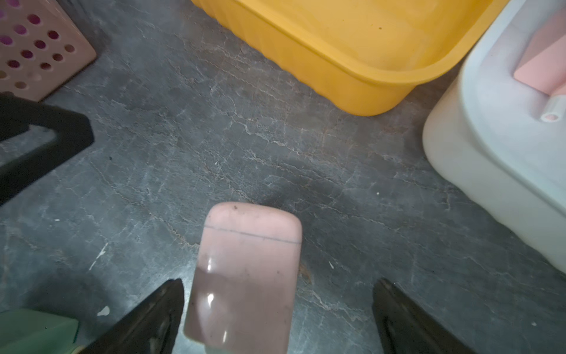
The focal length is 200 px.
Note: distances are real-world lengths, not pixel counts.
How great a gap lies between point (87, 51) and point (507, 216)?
0.425 metres

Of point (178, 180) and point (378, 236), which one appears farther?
point (178, 180)

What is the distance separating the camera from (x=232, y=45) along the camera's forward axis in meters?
0.227

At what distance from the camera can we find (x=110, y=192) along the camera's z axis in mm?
196

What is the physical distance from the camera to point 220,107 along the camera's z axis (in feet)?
0.688

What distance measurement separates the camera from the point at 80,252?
18.4cm

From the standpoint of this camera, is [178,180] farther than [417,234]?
Yes

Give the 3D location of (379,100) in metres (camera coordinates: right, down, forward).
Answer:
(0.078, -0.054, 0.151)

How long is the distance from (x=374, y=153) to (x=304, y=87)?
0.311 feet

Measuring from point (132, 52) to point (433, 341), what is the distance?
0.337m

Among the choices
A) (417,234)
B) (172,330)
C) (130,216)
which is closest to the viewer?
(172,330)

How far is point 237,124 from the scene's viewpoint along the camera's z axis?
0.204 metres

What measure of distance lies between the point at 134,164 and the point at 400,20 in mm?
314

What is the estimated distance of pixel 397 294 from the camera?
80 millimetres

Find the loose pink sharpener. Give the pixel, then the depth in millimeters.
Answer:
[245, 276], 97 millimeters

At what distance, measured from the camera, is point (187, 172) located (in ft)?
0.640

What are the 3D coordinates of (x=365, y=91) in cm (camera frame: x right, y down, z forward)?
(6.4, -5.7, 14.2)

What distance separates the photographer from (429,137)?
0.527 ft
